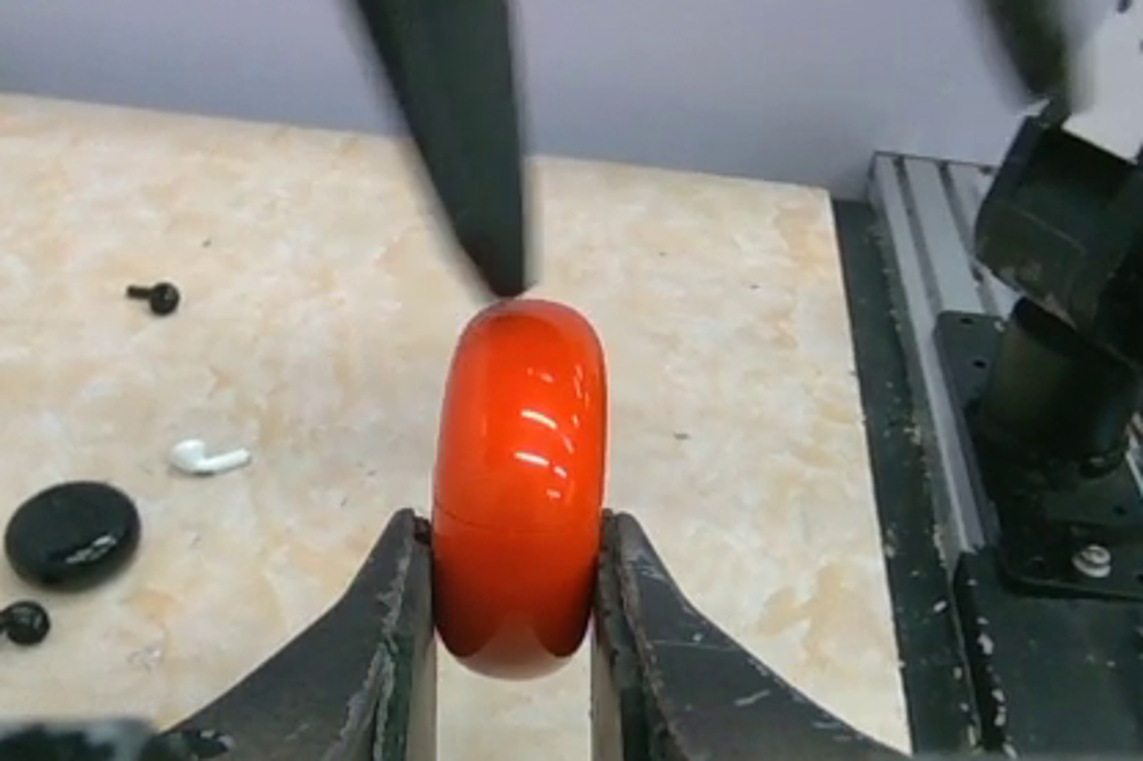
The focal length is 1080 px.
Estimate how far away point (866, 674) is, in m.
0.39
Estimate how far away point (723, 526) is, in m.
0.45
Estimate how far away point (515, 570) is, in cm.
11.9
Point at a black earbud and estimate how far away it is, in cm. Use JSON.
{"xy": [20, 622], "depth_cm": 37.4}
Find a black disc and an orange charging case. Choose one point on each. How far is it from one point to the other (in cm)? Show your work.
Black disc: at (75, 531), depth ~ 39.8 cm
Orange charging case: at (528, 407), depth ~ 12.4 cm
Difference across the image ~ 17.1 cm
Depth difference = 39.8 - 12.4 = 27.4 cm
Total distance = sqrt(difference across the image**2 + depth difference**2) = sqrt(17.1**2 + 27.4**2) = 32.3 cm
